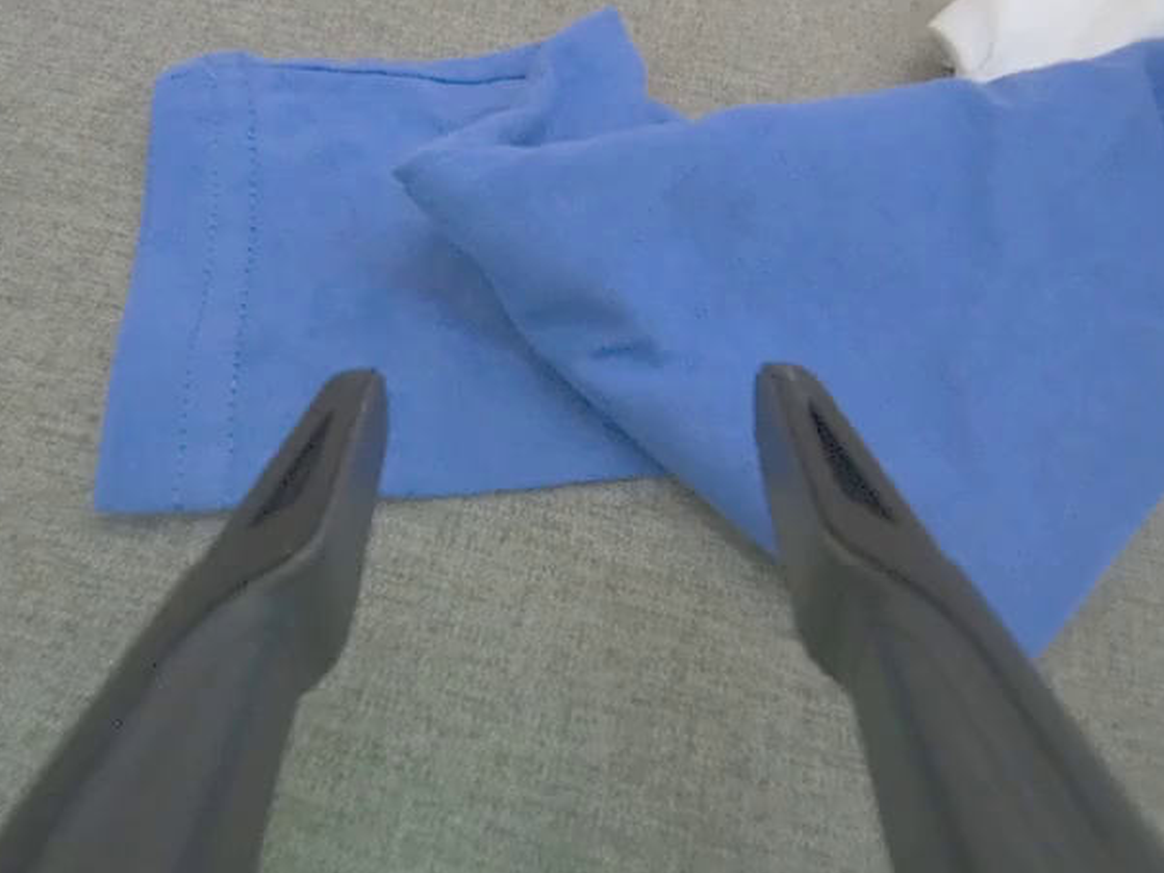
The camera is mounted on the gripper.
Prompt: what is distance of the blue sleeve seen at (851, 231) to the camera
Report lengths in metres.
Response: 0.174 metres.

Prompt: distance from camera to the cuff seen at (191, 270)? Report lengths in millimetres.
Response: 172 millimetres.

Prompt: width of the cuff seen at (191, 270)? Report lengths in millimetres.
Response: 21 millimetres.

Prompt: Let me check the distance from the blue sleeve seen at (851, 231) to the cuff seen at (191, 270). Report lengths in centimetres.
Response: 12.2 centimetres.

